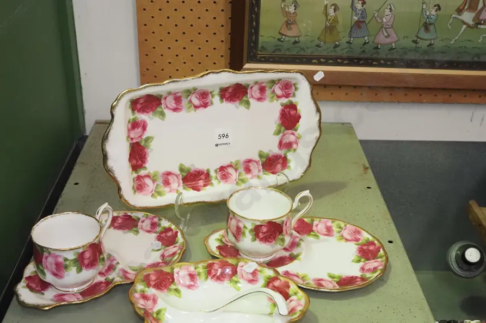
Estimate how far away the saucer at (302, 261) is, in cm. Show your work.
Opposite edges: (211, 254), (387, 254)
Real size ~ 21.8 cm
Apparent size = 387 - 211 = 176 px
Focal length ~ 610 px
Distance = focal length * real size / apparent size = 610 * 21.8 / 176 = 75.6 cm
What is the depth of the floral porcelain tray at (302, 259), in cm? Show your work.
Opposite edges: (208, 253), (387, 253)
Real size ~ 22.0 cm
Apparent size = 387 - 208 = 179 px
Distance = focal length * real size / apparent size = 610 * 22.0 / 179 = 75.0 cm
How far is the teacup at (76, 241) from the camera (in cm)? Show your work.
Opposite edges: (70, 211), (70, 291)
Real size ~ 9.1 cm
Apparent size = 291 - 211 = 80 px
Distance = focal length * real size / apparent size = 610 * 9.1 / 80 = 69.4 cm
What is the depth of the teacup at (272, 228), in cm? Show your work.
Opposite edges: (226, 205), (312, 205)
Real size ~ 10.4 cm
Apparent size = 312 - 226 = 86 px
Distance = focal length * real size / apparent size = 610 * 10.4 / 86 = 73.8 cm
